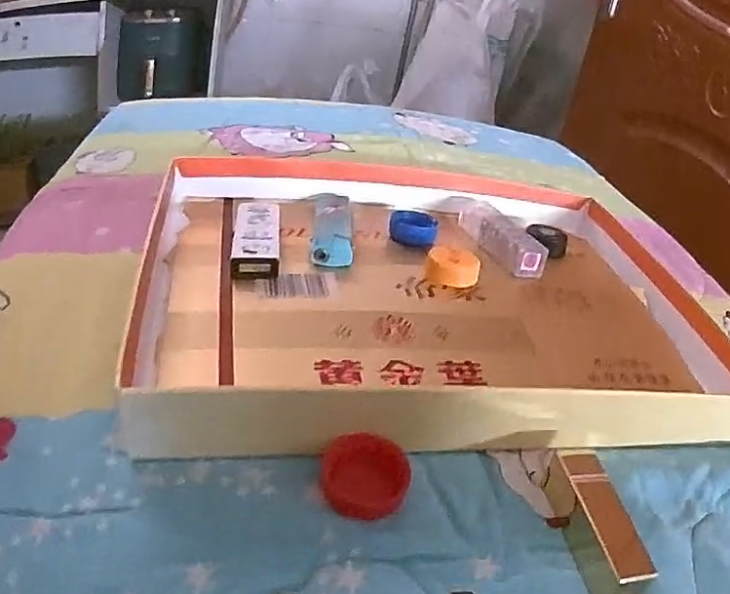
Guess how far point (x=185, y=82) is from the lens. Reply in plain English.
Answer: Point (x=185, y=82) lies at roughly 166.5cm from the camera.
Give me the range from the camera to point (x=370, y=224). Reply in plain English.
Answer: Point (x=370, y=224) is at a depth of 38.5cm.
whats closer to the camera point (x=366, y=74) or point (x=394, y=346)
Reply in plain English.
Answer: Of point (x=366, y=74) and point (x=394, y=346), the shallower in depth is point (x=394, y=346).
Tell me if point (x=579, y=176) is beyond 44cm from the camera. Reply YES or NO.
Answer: YES
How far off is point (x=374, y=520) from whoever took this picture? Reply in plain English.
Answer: The camera sees point (x=374, y=520) at a depth of 19.0cm.
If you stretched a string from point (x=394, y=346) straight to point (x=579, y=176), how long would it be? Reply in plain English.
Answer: Measured point to point, point (x=394, y=346) and point (x=579, y=176) are 43.9cm apart.
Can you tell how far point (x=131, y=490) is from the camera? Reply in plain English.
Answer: The camera sees point (x=131, y=490) at a depth of 18.4cm.
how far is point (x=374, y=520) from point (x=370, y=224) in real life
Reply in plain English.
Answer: The estimated distance from point (x=374, y=520) to point (x=370, y=224) is 22.9cm.
